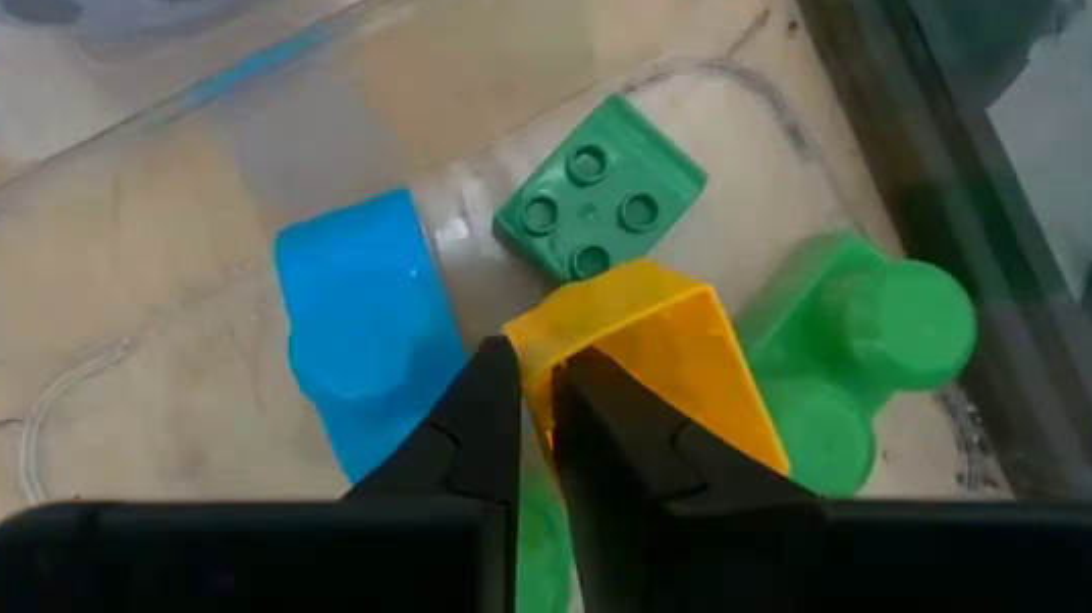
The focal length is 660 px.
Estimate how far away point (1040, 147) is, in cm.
16.9
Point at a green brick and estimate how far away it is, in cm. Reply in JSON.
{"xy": [614, 186], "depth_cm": 15.8}
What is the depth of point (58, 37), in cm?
18.1
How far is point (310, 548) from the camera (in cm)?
3.4
